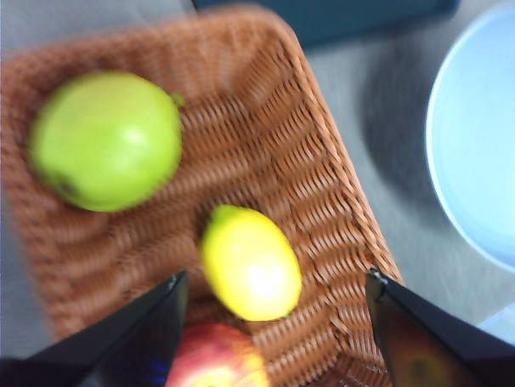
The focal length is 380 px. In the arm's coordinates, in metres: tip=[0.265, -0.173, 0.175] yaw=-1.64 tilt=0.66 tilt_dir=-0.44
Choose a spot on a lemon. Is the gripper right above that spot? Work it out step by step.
Lemon: at (251, 263)
Going straight down, the gripper lands at: (230, 292)
Gap right in the image: about 0.011 m
Gap up in the image: about 0.017 m
Image right, in the arm's axes = (cos(yaw), sin(yaw)) = (cos(-1.64), sin(-1.64)) = (-0.069, -0.998)
Image up, in the arm's axes = (-sin(yaw), cos(yaw)) = (0.998, -0.069)
Move = gap right * image right + gap up * image up = 0.011 * (-0.069, -0.998) + 0.017 * (0.998, -0.069) = (0.016, -0.012) m
Goal = tip + move = (0.265, -0.173) + (0.016, -0.012) = (0.281, -0.185) m
Distance to move = sqrt(0.016^2 + (-0.012)^2) = 0.02000 m
Lined up (within 0.02 m)? 0.02000 >= 0.02, so no
